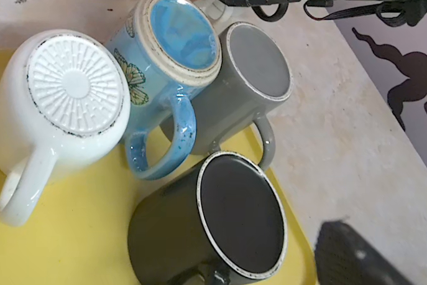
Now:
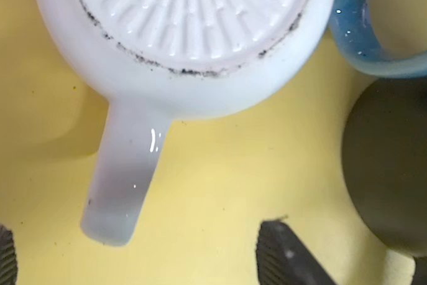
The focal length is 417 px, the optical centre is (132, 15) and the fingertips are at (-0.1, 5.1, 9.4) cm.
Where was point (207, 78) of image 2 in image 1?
[77, 137]
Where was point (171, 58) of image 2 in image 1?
[64, 126]
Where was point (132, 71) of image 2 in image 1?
[48, 129]
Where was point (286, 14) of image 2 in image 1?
[109, 120]
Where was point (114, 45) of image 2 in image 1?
[42, 116]
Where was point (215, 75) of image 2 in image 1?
[81, 137]
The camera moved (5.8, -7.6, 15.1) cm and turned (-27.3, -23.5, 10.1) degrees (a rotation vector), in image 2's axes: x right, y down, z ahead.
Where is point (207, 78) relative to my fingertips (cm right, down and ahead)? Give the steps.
Same point in image 1: (77, 137)
Lens distortion: small, but non-square pixels can throw off triangulation
Estimated depth: about 11.0 cm
Right of the camera: about 2.0 cm
Down from the camera: about 1.5 cm
From the fingertips = (right, down, depth) - fingertips = (2.0, 1.5, 11.0) - (-0.1, 5.1, 9.4) = (2.1, -3.6, 1.6) cm
Between the fingers? no
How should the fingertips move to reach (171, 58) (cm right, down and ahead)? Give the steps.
Same point in image 1: (64, 126)
Lens distortion: small, but non-square pixels can throw off triangulation
Estimated depth: about 11.0 cm
Right of the camera = (x - centre x) * depth / focal length = (171 - 132) * 11.0 / 417 = 1.0 cm
Down from the camera = (y - centre y) * depth / focal length = (58 - 15) * 11.0 / 417 = 1.1 cm
From the fingertips = (right, down, depth) - fingertips = (1.0, 1.1, 11.0) - (-0.1, 5.1, 9.4) = (1.1, -4.0, 1.6) cm
Between the fingers? no
